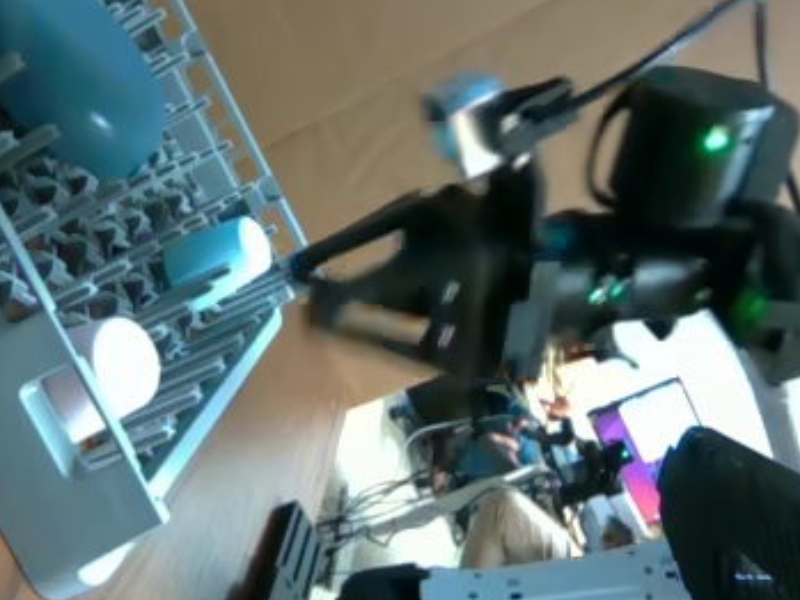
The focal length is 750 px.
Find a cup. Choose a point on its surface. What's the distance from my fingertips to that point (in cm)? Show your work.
Where the fingertips would meet: at (307, 468), depth ≈ 9.5 cm
Cup: at (230, 248), depth ≈ 68.1 cm
Forward = object depth − fingertip depth = 68.1 − 9.5 = 58.6 cm
Right of the fingertips ≈ -7.7 cm
Down from the fingertips ≈ 0.6 cm
Distance = √(forward² + right² + down²) = √(58.6² + (-7.7)² + 0.6²) = 59.1 cm
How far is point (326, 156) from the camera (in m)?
1.040
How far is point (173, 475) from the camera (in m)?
0.567
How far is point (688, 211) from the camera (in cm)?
33.9
